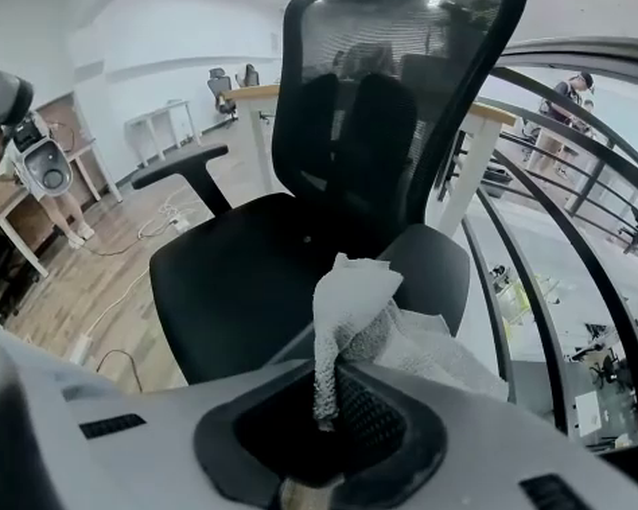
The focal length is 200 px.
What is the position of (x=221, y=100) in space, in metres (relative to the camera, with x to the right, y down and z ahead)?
(-1.862, -2.913, 3.109)

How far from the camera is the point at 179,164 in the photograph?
1.325 feet

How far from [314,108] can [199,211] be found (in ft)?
4.41

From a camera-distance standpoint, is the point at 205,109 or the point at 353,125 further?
the point at 205,109

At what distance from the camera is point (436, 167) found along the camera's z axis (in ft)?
0.87

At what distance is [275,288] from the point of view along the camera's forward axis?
0.38 meters

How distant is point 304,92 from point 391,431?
0.55m

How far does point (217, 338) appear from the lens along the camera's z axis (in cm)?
31.3

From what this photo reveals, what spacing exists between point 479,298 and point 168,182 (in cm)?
273.8

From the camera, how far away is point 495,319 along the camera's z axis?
477 millimetres

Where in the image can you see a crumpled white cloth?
(354, 304)

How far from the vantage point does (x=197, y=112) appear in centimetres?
296.6

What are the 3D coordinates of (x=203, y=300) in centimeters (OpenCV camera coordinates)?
(-22.3, 8.7, 36.0)

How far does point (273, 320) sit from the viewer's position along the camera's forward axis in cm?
33.7

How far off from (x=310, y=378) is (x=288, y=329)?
249 millimetres

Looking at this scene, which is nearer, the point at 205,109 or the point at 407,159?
the point at 407,159

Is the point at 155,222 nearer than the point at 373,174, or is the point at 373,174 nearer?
the point at 373,174

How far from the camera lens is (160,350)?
70.4 centimetres
